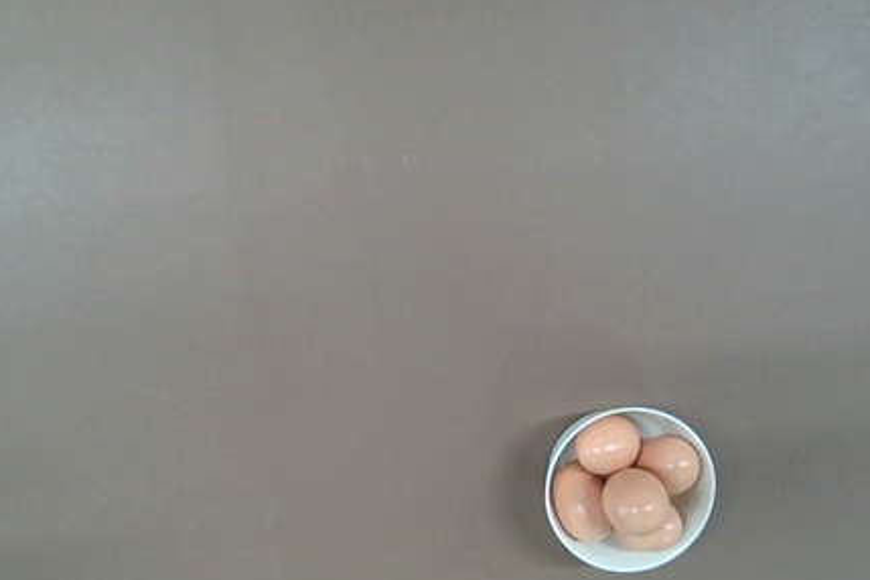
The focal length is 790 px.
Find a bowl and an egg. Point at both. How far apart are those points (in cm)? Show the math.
Bowl: at (607, 556), depth ~ 54.7 cm
Egg: at (607, 445), depth ~ 53.2 cm
Gap in the image plane ~ 8.0 cm
Depth gap = 54.7 - 53.2 = 1.5 cm
Straight-line distance = sqrt(gap in the image plane**2 + depth gap**2) = sqrt(8.0**2 + 1.5**2) = 8.1 cm
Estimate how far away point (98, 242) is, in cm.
55.7
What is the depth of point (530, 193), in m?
0.554
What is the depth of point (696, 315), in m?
0.567
